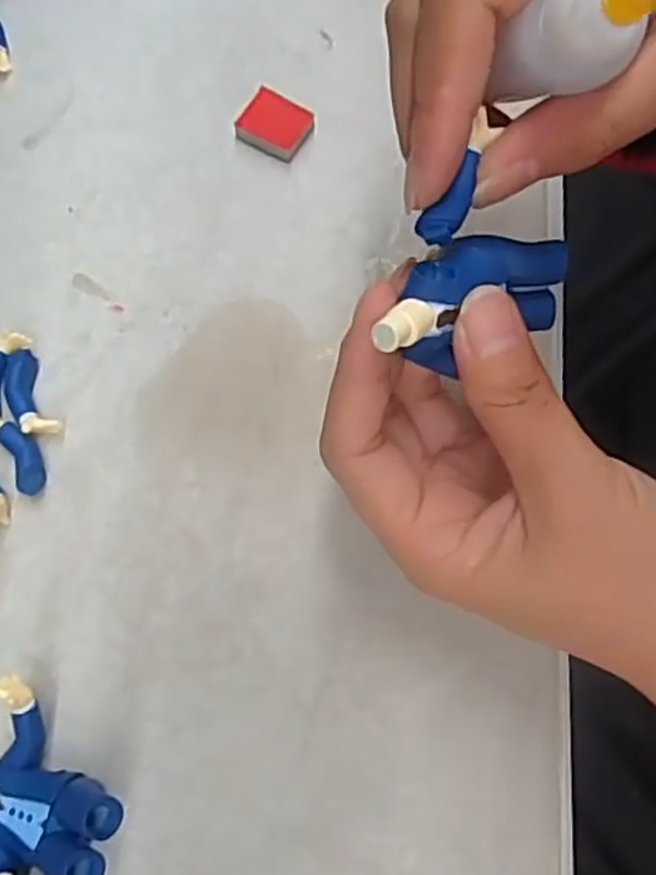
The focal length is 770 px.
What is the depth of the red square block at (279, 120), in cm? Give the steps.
Edges: (243, 108), (305, 142)
Physical span ≈ 2.4 cm
Span in pixels = sqrt((305 - 243)^2 + (142 - 108)^2) = 71 px
Depth = focal length * physical span / span in pixels = 770 * 2.4 / 71 = 26.0 cm
